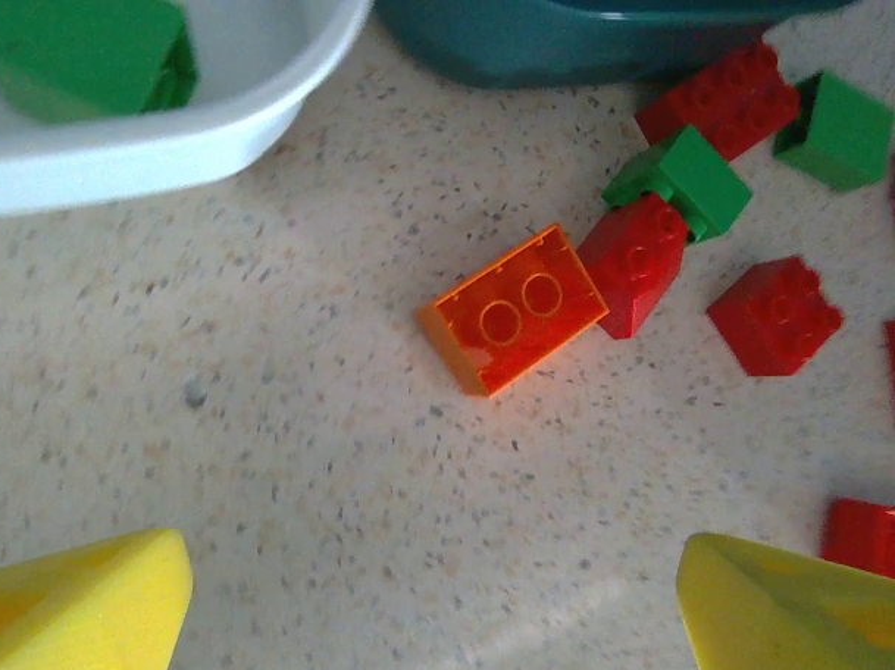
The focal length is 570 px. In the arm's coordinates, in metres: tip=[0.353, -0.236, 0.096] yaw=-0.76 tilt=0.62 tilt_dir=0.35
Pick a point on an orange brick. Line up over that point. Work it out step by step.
Orange brick: at (534, 300)
Going straight down, the gripper lands at: (351, 486)
Offset right in the picture ≈ 0.050 m
Offset up in the picture ≈ 0.055 m
Picture right, in the arm's axes = (cos(yaw), sin(yaw)) = (cos(-0.76), sin(-0.76)) = (0.725, -0.689)
Picture up, in the arm's axes = (-sin(yaw), cos(yaw)) = (0.689, 0.725)
Move = offset right × picture right + offset up × picture up = 0.050 × (0.725, -0.689) + 0.055 × (0.689, 0.725) = (0.074, 0.005) m
Goal = tip + move = (0.353, -0.236) + (0.074, 0.005) = (0.427, -0.231) m
Length of the move = √(0.074² + 0.005²) = 0.074 m
Lined up already (within 0.02 m)? 0.074 ≥ 0.02, so no
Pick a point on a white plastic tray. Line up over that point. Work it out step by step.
White plastic tray: at (266, 52)
Going straight down, the gripper lands at: (351, 486)
Offset right in the picture ≈ -0.028 m
Offset up in the picture ≈ 0.128 m
Picture right, in the arm's axes = (cos(yaw), sin(yaw)) = (cos(-0.76), sin(-0.76)) = (0.725, -0.689)
Picture up, in the arm's axes = (-sin(yaw), cos(yaw)) = (0.689, 0.725)
Move = offset right × picture right + offset up × picture up = -0.028 × (0.725, -0.689) + 0.128 × (0.689, 0.725) = (0.068, 0.112) m
Goal = tip + move = (0.353, -0.236) + (0.068, 0.112) = (0.421, -0.124) m
Length of the move = √(0.068² + 0.112²) = 0.131 m
Lined up already (within 0.02 m)? 0.131 ≥ 0.02, so no
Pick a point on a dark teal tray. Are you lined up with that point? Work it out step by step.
Dark teal tray: at (478, 43)
Going straight down, the gripper lands at: (351, 486)
Offset right in the picture ≈ 0.026 m
Offset up in the picture ≈ 0.120 m
Picture right, in the arm's axes = (cos(yaw), sin(yaw)) = (cos(-0.76), sin(-0.76)) = (0.725, -0.689)
Picture up, in the arm's axes = (-sin(yaw), cos(yaw)) = (0.689, 0.725)
Move = offset right × picture right + offset up × picture up = 0.026 × (0.725, -0.689) + 0.120 × (0.689, 0.725) = (0.102, 0.069) m
Goal = tip + move = (0.353, -0.236) + (0.102, 0.069) = (0.455, -0.167) m
Length of the move = √(0.102² + 0.069²) = 0.123 m
Lined up (within 0.02 m)? 0.123 ≥ 0.02, so no
